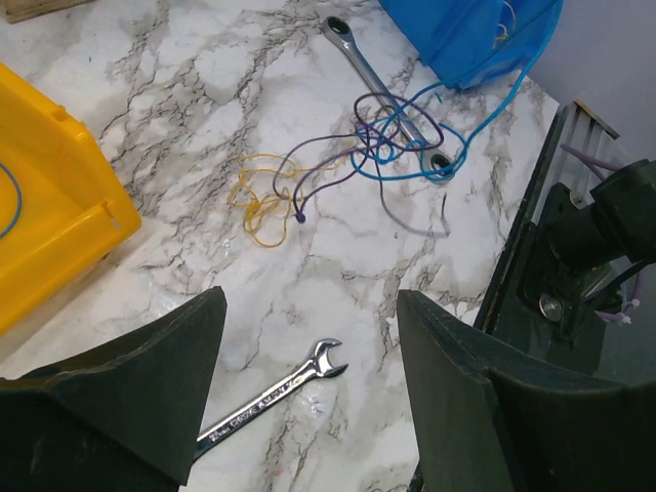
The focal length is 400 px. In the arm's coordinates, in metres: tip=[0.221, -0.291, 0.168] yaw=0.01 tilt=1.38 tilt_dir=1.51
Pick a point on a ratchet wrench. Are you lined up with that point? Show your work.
Ratchet wrench: at (318, 366)
Where the gripper would land if lowered vertically: (238, 375)
Error right in the picture ≈ 0.057 m
Error up in the picture ≈ 0.009 m
Picture right, in the arm's axes = (cos(yaw), sin(yaw)) = (cos(0.01), sin(0.01)) = (1.000, 0.010)
Picture up, in the arm's axes = (-sin(yaw), cos(yaw)) = (-0.010, 1.000)
Move = error right · picture right + error up · picture up = 0.057 · (1.000, 0.010) + 0.009 · (-0.010, 1.000) = (0.057, 0.010) m
New position = tip + move = (0.221, -0.291) + (0.057, 0.010) = (0.278, -0.281) m
Length of the move = √(0.057² + 0.010²) = 0.058 m
Lined up (within 0.02 m)? 0.058 ≥ 0.02, so no
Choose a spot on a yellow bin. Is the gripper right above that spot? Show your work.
Yellow bin: at (35, 258)
Where the gripper would land if lowered vertically: (238, 375)
Error right in the picture ≈ -0.123 m
Error up in the picture ≈ 0.042 m
Picture right, in the arm's axes = (cos(yaw), sin(yaw)) = (cos(0.01), sin(0.01)) = (1.000, 0.010)
Picture up, in the arm's axes = (-sin(yaw), cos(yaw)) = (-0.010, 1.000)
Move = error right · picture right + error up · picture up = -0.123 · (1.000, 0.010) + 0.042 · (-0.010, 1.000) = (-0.123, 0.041) m
New position = tip + move = (0.221, -0.291) + (-0.123, 0.041) = (0.098, -0.250) m
Length of the move = √((-0.123)² + 0.041²) = 0.130 m
Lined up (within 0.02 m)? 0.130 ≥ 0.02, so no
